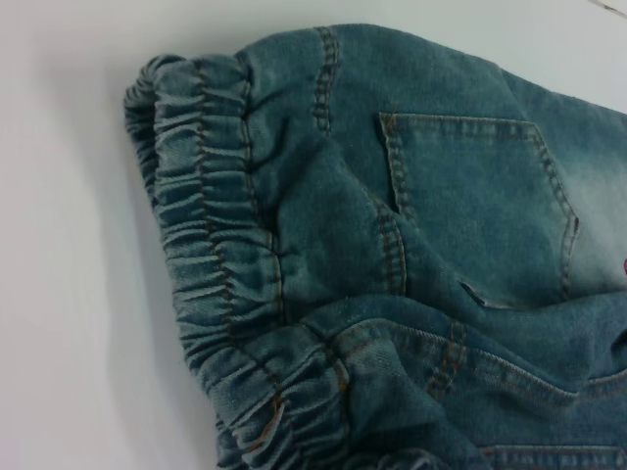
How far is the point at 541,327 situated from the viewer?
26.4 cm

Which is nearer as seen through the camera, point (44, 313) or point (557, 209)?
point (44, 313)

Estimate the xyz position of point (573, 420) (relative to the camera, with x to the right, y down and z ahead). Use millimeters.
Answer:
(121, 83, 275)

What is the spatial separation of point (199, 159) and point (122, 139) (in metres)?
0.032

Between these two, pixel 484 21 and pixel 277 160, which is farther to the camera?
pixel 484 21

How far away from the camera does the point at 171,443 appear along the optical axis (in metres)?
0.203

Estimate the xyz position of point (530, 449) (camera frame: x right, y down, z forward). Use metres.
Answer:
(0.097, 0.092, 0.261)

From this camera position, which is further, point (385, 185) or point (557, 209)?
point (557, 209)

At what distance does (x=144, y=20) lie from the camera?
250mm

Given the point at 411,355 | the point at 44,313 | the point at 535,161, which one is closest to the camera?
the point at 44,313

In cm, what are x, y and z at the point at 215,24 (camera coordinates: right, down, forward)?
(-4.1, -9.6, 26.9)

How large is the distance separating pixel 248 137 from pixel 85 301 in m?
0.086

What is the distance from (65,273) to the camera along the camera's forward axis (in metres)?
0.202

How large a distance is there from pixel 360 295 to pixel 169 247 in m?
0.077

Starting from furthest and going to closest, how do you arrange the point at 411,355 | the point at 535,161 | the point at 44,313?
the point at 535,161 > the point at 411,355 > the point at 44,313

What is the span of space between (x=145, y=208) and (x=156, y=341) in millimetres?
50

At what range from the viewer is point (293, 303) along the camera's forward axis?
9.01 inches

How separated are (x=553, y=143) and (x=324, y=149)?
16.7 cm

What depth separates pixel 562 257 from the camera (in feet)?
1.057

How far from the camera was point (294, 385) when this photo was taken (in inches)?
8.17

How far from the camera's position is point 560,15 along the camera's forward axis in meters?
0.447

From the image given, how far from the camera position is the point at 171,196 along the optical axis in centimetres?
21.9
